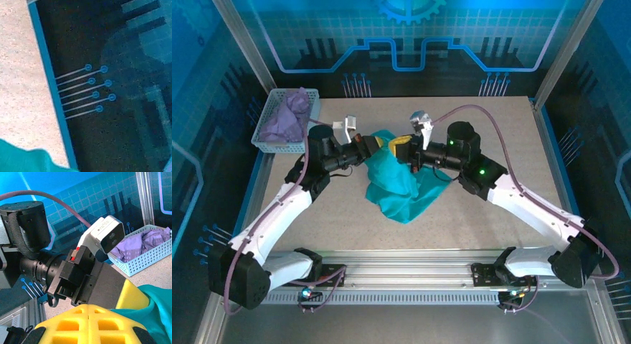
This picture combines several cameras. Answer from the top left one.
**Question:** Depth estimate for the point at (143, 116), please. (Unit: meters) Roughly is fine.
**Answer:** 0.78 m

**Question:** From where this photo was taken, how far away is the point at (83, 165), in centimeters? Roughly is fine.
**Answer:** 82 cm

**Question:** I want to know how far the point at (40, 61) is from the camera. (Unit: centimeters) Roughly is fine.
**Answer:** 79 cm

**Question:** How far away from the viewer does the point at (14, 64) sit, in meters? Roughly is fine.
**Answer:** 0.67 m

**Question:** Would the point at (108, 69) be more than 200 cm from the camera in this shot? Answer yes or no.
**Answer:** no

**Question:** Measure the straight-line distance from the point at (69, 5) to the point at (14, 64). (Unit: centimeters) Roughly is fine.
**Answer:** 28 cm

